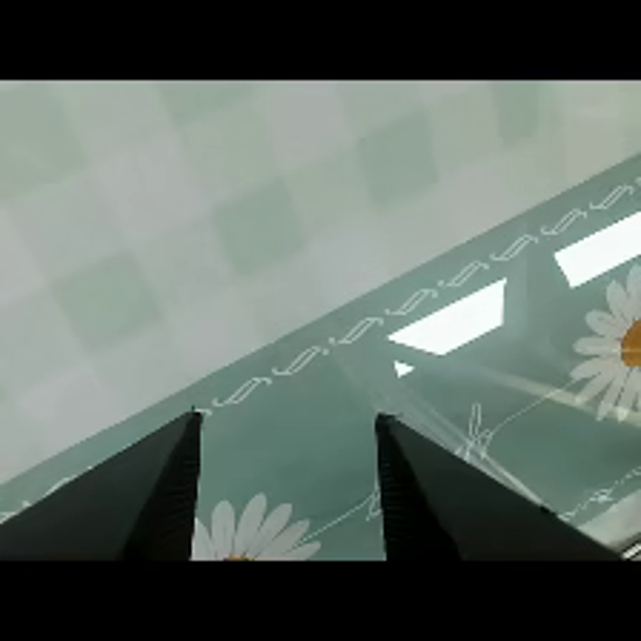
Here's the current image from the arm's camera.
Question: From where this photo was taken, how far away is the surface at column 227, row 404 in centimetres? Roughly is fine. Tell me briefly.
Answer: Around 36 cm.

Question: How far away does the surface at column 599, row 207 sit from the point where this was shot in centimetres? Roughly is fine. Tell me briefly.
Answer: 41 cm or so.

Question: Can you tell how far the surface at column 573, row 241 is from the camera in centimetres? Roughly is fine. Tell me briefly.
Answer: The depth is 41 cm.

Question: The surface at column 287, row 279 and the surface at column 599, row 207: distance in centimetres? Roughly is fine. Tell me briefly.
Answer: That's roughly 20 cm.

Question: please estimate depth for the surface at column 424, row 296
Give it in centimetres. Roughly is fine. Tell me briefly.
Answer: About 38 cm.

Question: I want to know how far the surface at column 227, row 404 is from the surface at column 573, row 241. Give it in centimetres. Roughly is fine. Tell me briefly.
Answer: They're about 23 cm apart.

